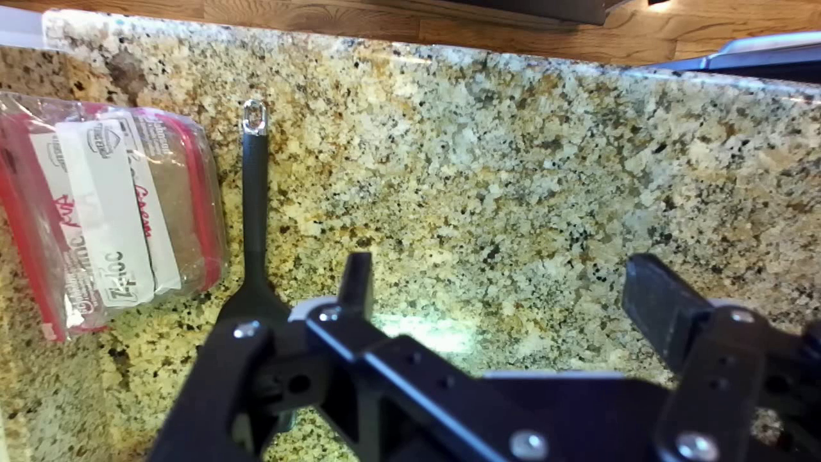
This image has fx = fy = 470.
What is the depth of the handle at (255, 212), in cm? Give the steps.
Real size: about 16.8 cm
Opposite edges: (253, 100), (257, 277)
Size in the image = sqrt((257 - 253)^2 + (277 - 100)^2) = 177 px
Distance = focal length * real size / size in the image = 470 * 16.8 / 177 = 44.6 cm
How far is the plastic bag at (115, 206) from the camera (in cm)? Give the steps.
Real size: about 17.5 cm
Opposite edges: (82, 103), (147, 304)
Size in the image = sqrt((147 - 82)^2 + (304 - 103)^2) = 211 px
Distance = focal length * real size / size in the image = 470 * 17.5 / 211 = 39.0 cm
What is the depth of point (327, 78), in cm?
42.0
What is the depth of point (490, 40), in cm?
136.3
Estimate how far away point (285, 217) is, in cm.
45.8
